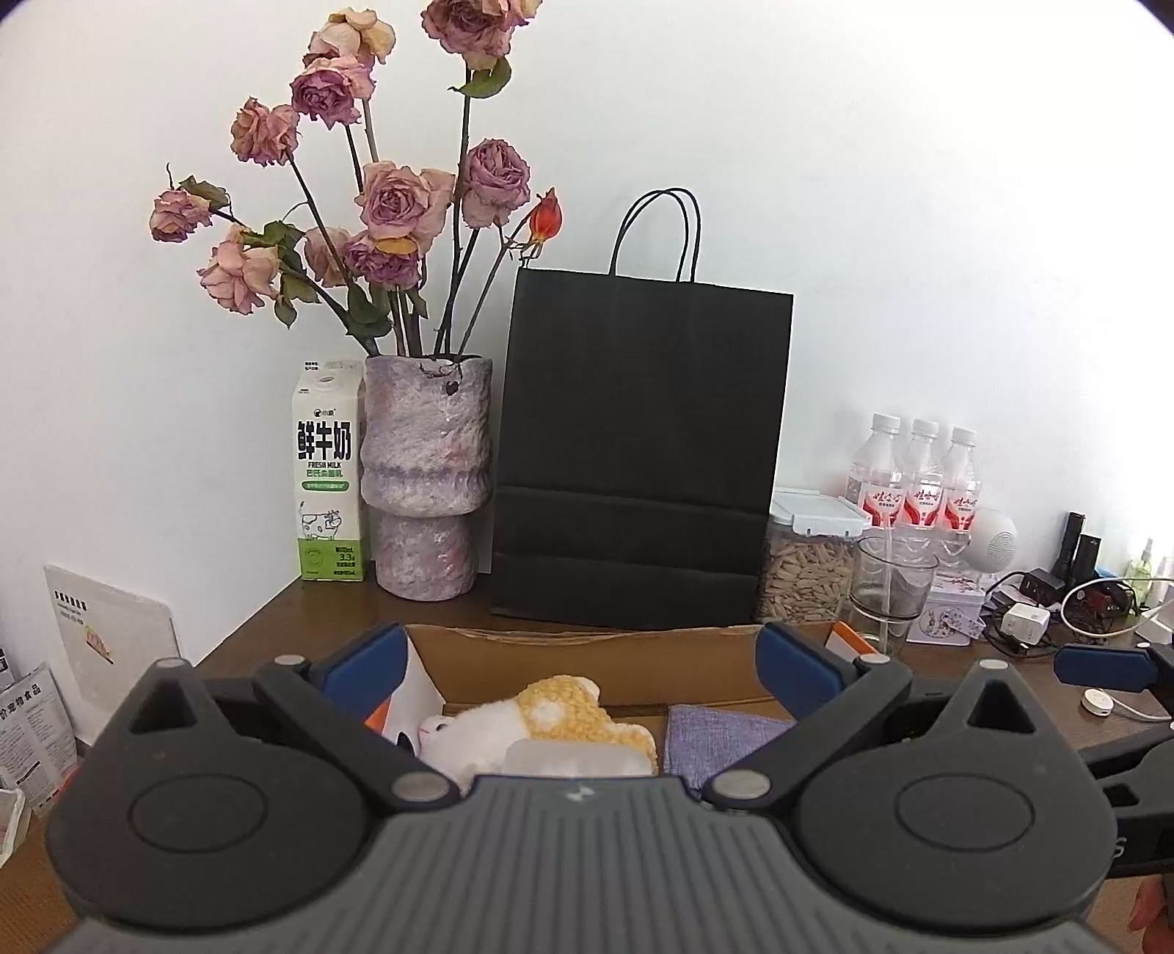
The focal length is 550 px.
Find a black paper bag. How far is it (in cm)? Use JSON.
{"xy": [642, 405], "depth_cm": 48.3}
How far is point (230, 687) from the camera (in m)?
0.081
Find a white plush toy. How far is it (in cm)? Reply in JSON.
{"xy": [470, 743], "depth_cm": 26.9}
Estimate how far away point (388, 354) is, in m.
0.493
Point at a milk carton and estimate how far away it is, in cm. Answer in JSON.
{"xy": [328, 398], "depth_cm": 50.5}
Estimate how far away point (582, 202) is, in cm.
53.8
